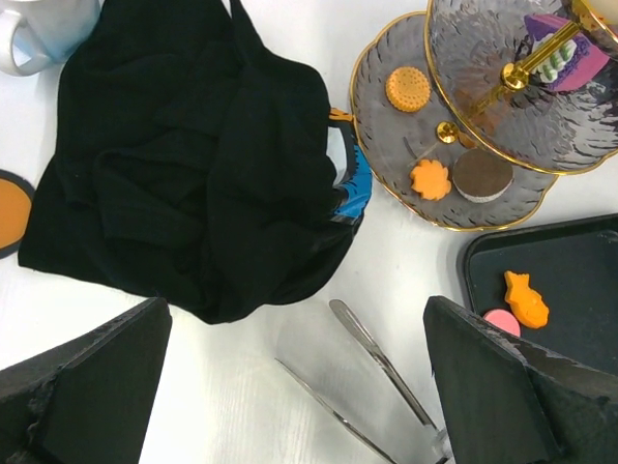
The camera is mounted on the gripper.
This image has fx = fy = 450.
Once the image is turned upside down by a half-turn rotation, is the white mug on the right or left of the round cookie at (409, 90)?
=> Right.
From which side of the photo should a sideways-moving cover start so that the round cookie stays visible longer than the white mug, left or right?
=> Left.
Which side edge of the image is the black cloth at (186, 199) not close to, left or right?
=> Right.
